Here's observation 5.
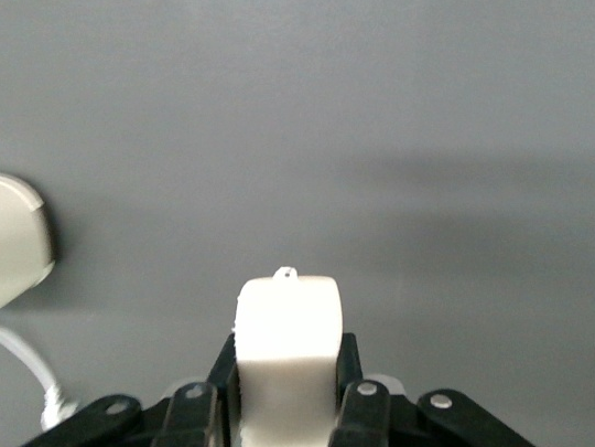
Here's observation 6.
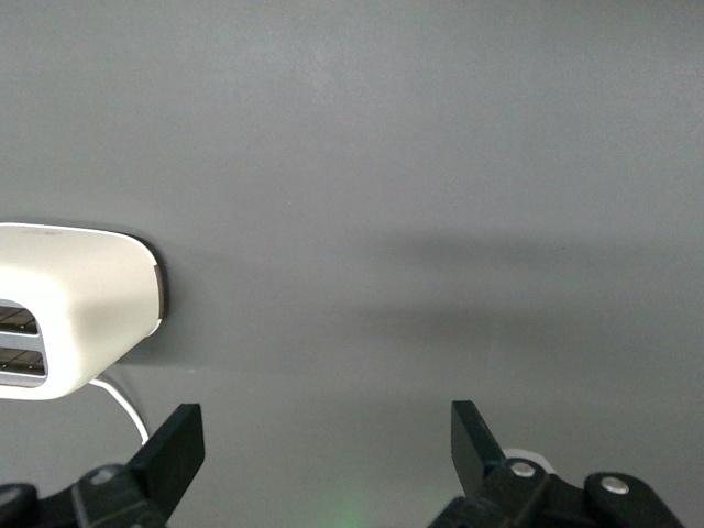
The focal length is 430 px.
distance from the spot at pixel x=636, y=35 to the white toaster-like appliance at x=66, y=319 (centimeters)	58.3
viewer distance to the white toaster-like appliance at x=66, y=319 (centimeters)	36.9
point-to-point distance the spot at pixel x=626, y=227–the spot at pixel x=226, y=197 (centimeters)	44.0
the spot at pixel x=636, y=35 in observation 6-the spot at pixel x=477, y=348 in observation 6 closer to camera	spot at pixel x=636, y=35 in observation 6
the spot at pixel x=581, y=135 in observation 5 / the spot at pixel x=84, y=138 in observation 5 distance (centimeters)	51.0
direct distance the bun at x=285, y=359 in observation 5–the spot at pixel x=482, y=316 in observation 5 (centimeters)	41.6
